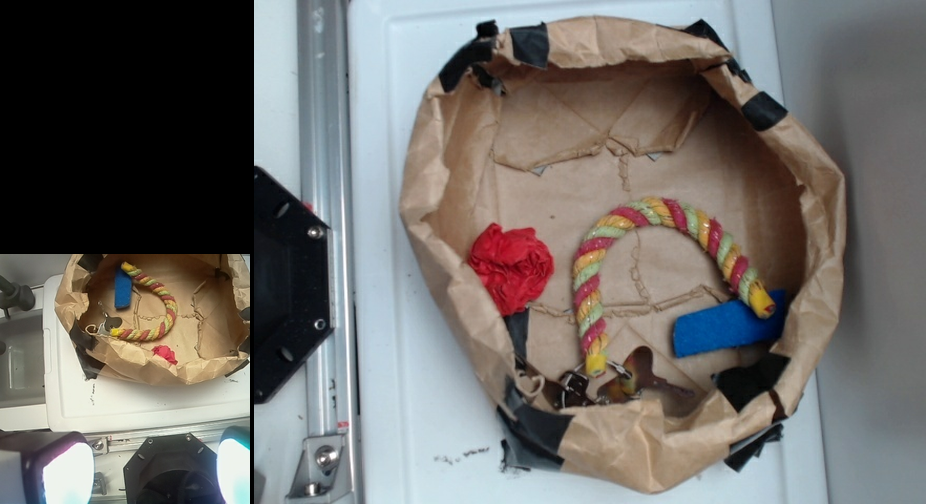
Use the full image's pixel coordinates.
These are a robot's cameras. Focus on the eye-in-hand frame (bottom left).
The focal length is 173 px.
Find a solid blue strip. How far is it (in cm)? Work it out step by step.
Position in the image: (122, 287)
Edges: (123, 271), (123, 308)
Span in pixels = 308 - 271 = 37 px
Physical span ≈ 6.4 cm
Distance from the camera = focal length * physical span / span in pixels = 173 * 6.4 / 37 = 29.9 cm
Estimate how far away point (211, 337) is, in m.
0.306
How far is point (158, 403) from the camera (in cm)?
30.7
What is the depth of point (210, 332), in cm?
30.7
